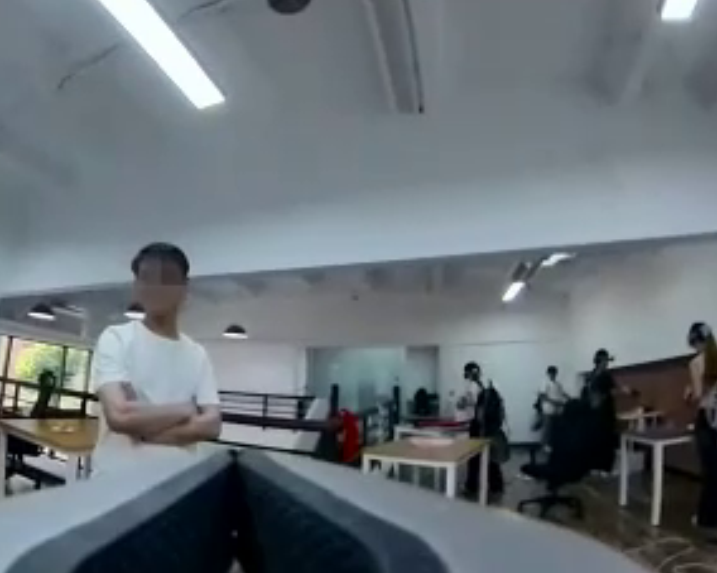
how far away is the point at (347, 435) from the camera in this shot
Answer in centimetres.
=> 293.6 centimetres.
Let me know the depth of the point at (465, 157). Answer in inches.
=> 109.7 inches.
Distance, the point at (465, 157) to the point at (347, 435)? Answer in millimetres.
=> 2256 millimetres.
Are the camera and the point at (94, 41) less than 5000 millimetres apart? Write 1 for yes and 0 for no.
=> 1
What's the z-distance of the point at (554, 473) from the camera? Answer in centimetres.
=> 368.0 centimetres.
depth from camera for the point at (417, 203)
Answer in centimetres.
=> 277.7 centimetres.
